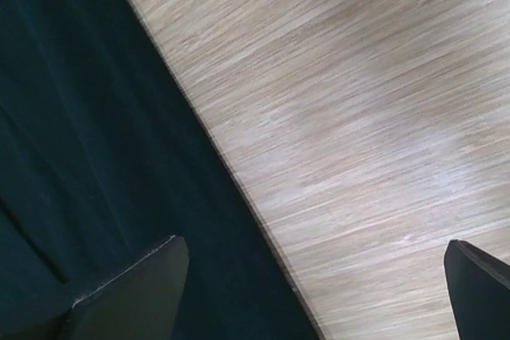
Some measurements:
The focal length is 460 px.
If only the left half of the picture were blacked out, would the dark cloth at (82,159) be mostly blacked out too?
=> Yes.
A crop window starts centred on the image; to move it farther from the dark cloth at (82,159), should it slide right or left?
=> Right.
